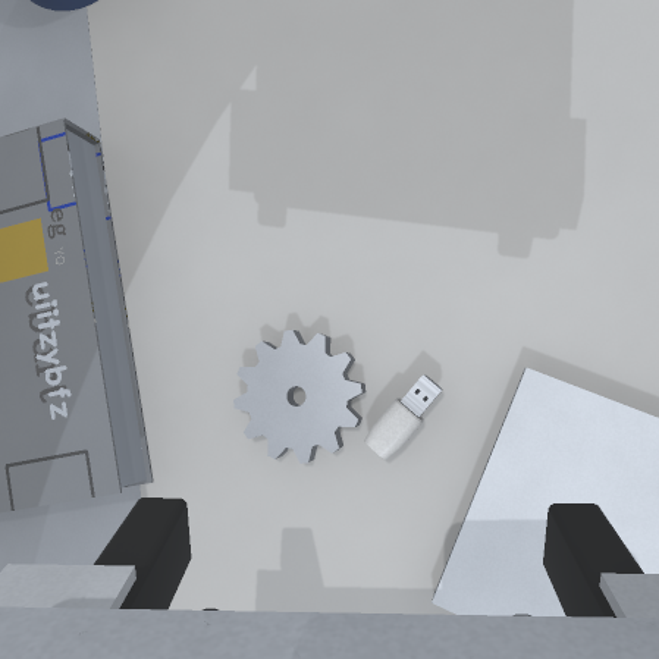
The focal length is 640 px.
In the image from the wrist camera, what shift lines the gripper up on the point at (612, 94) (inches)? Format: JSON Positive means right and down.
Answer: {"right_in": 3.2, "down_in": -3.6}
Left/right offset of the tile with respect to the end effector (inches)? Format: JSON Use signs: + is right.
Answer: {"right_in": 3.1}
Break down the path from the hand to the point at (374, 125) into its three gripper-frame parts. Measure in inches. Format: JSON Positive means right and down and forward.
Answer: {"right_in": 0.1, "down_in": -3.3, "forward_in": 5.1}
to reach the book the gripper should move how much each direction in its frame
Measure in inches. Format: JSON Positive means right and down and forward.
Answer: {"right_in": -5.1, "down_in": -0.5, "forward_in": 4.2}
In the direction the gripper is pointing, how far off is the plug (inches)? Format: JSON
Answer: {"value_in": 3.3}
